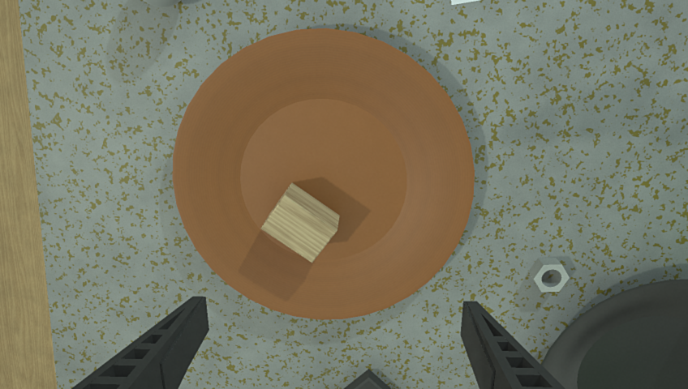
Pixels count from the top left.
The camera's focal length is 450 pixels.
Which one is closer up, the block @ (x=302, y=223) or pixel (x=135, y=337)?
The block @ (x=302, y=223).
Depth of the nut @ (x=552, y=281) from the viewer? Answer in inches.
15.3 inches.
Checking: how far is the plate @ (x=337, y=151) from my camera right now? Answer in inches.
14.4 inches.
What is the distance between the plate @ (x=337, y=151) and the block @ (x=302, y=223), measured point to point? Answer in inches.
2.6 inches.
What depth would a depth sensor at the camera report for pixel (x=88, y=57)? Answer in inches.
14.0 inches.
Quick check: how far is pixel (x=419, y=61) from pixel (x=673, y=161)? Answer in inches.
8.6 inches.
